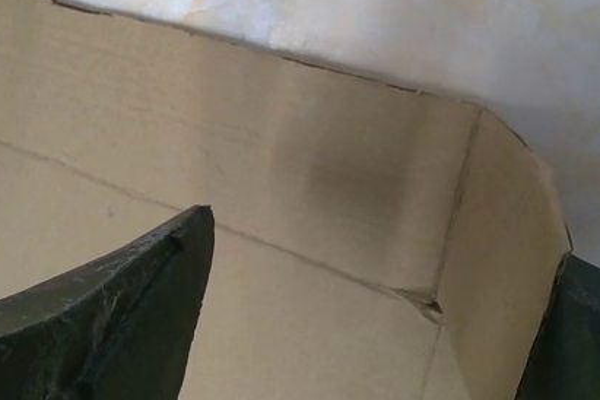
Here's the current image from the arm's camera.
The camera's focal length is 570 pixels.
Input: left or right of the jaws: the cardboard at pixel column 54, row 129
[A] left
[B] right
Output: A
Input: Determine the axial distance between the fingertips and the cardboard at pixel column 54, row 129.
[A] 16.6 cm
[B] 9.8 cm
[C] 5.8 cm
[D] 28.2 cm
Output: C
